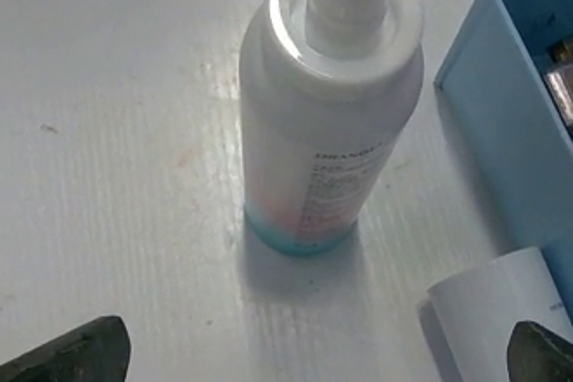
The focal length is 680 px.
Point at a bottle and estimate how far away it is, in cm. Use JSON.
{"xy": [331, 50], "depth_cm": 13.6}
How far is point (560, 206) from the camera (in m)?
0.229
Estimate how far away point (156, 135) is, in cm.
27.1
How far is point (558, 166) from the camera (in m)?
0.221
